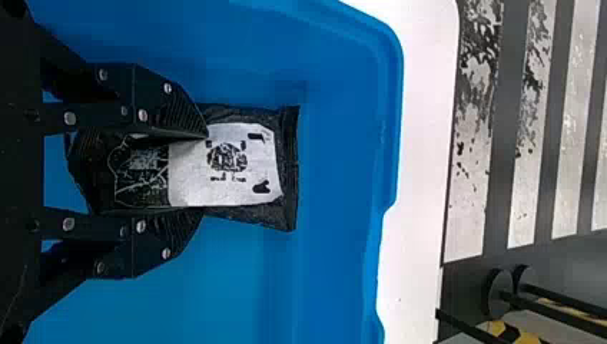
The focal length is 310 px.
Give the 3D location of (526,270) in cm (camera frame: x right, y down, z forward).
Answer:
(159.7, 71.5, 220.5)

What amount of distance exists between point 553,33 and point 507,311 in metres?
2.00

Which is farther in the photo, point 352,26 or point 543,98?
point 543,98

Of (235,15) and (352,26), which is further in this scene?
(352,26)

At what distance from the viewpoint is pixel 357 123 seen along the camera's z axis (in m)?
0.22

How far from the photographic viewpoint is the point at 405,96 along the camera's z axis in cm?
31.7

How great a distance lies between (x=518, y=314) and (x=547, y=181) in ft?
3.37

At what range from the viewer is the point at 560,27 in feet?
7.49

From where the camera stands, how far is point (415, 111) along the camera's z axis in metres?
0.33

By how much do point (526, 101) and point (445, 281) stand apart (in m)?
1.35

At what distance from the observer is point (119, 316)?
0.19m

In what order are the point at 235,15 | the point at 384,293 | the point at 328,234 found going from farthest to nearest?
the point at 384,293 > the point at 328,234 > the point at 235,15

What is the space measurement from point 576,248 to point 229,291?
3.67 m

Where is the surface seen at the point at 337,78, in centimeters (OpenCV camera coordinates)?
(2.4, -6.7, 22.5)

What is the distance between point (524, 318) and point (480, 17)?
1934mm

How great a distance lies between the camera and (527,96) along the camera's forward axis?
2081mm

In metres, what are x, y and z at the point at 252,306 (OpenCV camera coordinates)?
(-0.040, 0.106, 0.243)

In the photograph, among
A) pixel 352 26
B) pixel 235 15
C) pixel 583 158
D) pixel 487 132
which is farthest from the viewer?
pixel 583 158

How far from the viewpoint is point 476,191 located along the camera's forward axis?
1820mm

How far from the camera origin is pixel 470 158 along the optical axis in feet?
5.78

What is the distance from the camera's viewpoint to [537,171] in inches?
88.99

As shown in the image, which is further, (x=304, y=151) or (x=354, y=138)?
(x=304, y=151)

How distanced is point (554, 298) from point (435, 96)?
232.4 centimetres
